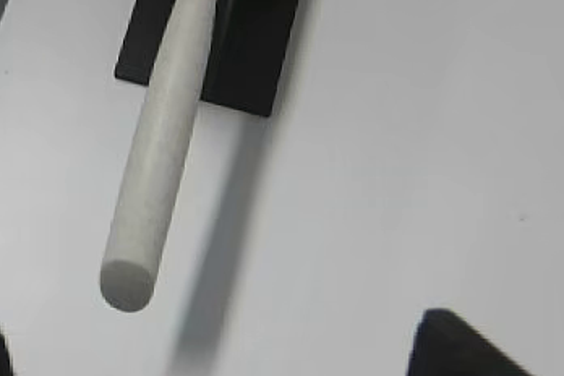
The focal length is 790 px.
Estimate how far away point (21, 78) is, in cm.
38.1
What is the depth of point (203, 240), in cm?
36.7
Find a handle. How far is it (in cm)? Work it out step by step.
Location: (153, 172)
Edge pixels: (141, 116), (192, 128)
Size in pixels = sqrt((192 - 141)**2 + (128 - 116)**2) = 52 px
Actual size ~ 1.7 cm
Depth = focal length * actual size / size in pixels = 790 * 1.7 / 52 = 25.8 cm
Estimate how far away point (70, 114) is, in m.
0.378
